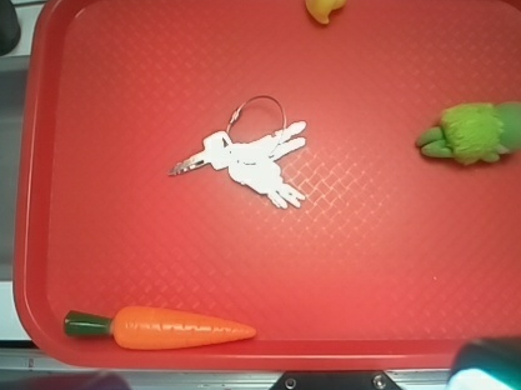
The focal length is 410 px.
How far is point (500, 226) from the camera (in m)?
0.303
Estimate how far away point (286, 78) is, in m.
0.310
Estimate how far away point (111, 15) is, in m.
0.312
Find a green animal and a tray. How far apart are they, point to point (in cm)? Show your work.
Green animal: pixel (476, 131), depth ≈ 27.6 cm
Tray: pixel (421, 299), depth ≈ 29.7 cm
Difference across the image ≈ 12.0 cm
Depth difference = 29.7 - 27.6 = 2.1 cm
Distance = sqrt(difference across the image^2 + depth difference^2) = sqrt(12.0^2 + 2.1^2) = 12.2 cm
